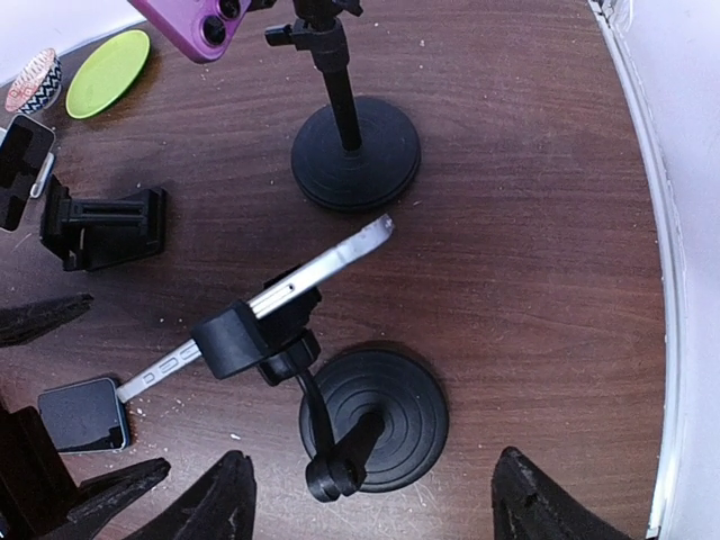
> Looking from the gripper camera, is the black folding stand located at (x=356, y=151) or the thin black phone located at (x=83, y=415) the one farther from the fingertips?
The thin black phone.
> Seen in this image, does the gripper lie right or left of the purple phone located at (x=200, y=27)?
Right.
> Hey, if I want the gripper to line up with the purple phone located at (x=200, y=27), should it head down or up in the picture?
Up.
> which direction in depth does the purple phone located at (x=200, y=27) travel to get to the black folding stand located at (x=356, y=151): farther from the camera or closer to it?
Farther.
